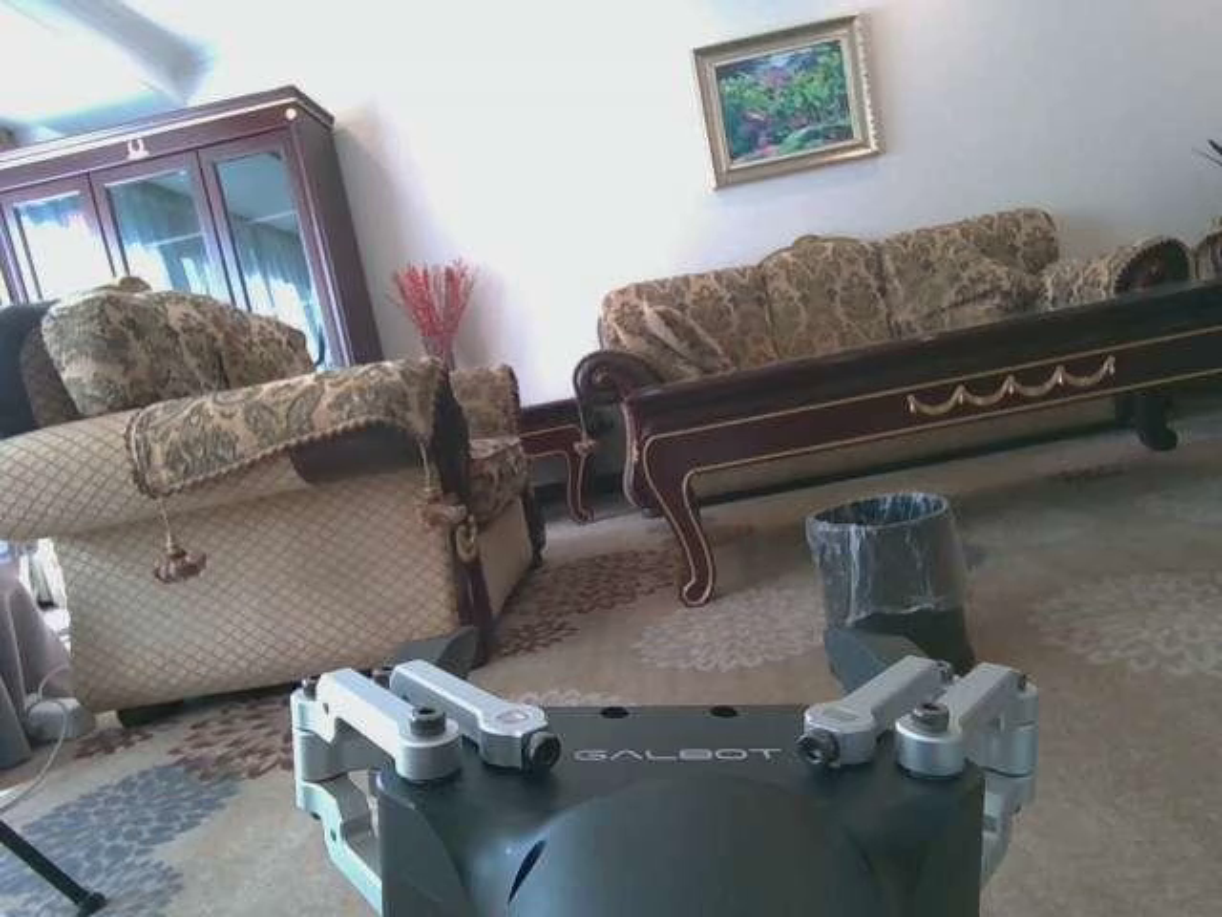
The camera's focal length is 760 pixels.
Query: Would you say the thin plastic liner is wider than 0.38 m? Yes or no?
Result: No
